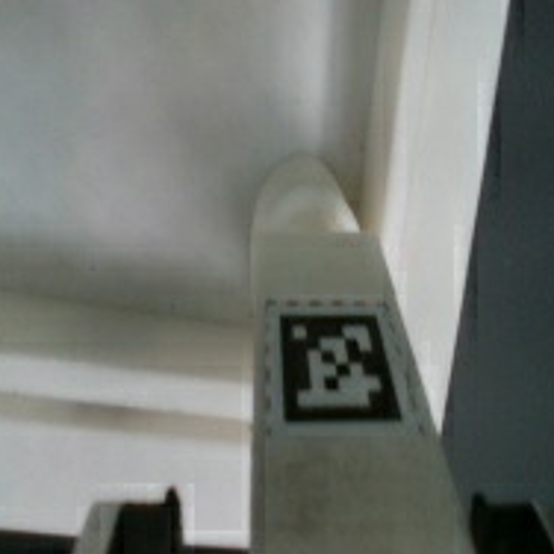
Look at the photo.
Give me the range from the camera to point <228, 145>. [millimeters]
147 mm.
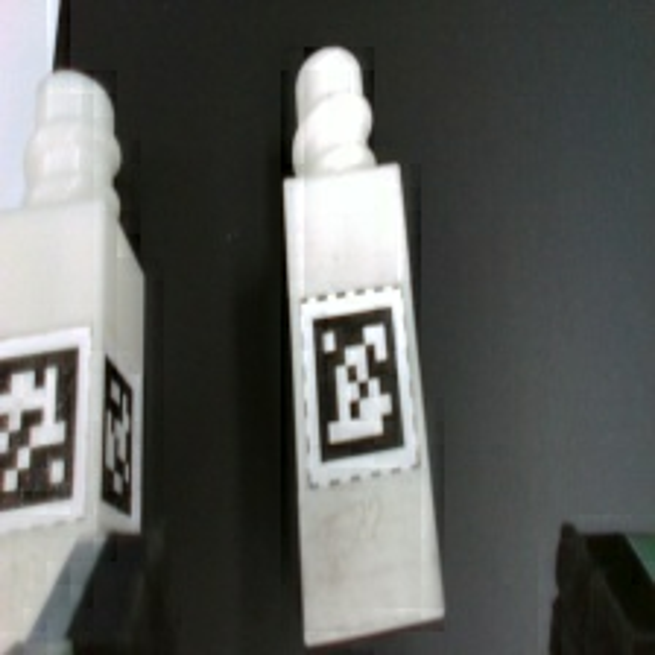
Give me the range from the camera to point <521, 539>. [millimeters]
135 mm.
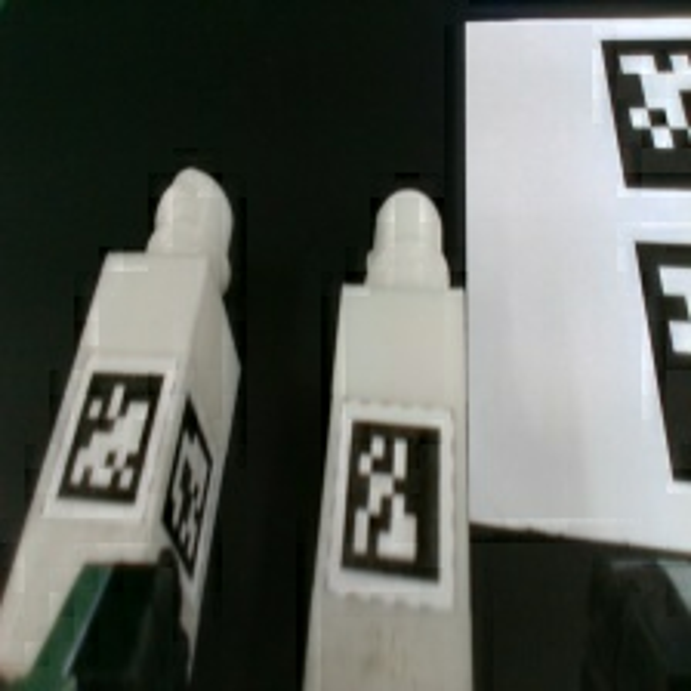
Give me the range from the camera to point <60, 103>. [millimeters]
222 mm.
